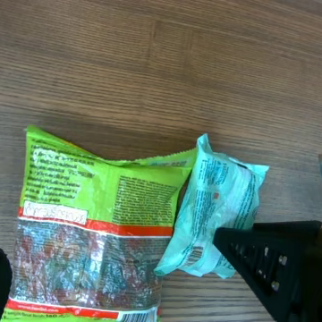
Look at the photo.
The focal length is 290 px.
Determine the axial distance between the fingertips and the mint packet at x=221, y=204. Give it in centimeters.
13.9 cm

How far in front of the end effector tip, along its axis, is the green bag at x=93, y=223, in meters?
0.115 m

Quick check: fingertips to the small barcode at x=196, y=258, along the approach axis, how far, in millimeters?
115 mm

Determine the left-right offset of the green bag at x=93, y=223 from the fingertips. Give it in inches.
Left: 2.0 in

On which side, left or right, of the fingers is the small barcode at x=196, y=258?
Right

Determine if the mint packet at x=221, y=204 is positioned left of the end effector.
No

